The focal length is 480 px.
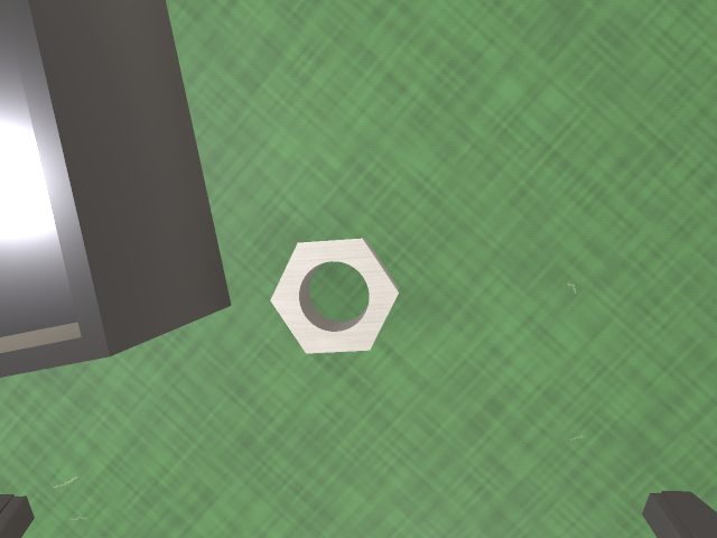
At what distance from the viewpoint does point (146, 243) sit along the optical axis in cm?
13.3

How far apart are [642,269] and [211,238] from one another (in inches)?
6.31

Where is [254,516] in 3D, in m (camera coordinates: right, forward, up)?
(-0.042, 0.194, -0.099)

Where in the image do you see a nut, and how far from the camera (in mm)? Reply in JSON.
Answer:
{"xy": [319, 326], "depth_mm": 169}

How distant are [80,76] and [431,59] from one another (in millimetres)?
116

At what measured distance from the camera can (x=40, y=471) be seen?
19.9cm

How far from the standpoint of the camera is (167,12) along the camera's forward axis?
0.600ft

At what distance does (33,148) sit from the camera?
0.188 meters

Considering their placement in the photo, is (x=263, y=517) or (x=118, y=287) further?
(x=263, y=517)

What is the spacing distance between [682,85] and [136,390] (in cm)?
23.6

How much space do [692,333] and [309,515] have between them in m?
0.161

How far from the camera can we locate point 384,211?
0.600 feet

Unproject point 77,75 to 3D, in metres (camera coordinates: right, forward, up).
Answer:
(-0.068, 0.117, 0.047)

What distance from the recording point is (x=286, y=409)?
0.190 m

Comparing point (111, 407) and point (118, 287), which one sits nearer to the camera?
point (118, 287)

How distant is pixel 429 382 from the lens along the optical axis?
0.610 ft

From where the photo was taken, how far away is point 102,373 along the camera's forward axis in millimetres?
195

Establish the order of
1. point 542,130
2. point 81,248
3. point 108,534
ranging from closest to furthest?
1. point 81,248
2. point 542,130
3. point 108,534
